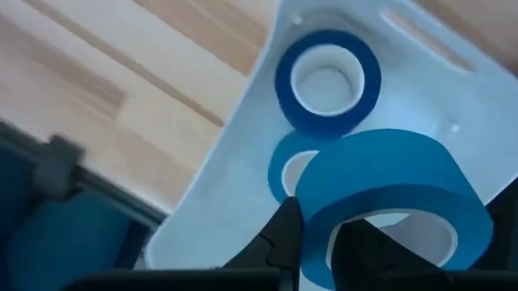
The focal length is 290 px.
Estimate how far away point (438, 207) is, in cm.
8.3
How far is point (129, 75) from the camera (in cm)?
22.1
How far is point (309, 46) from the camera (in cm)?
18.9
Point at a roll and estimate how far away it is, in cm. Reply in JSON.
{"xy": [329, 65], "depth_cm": 19.9}
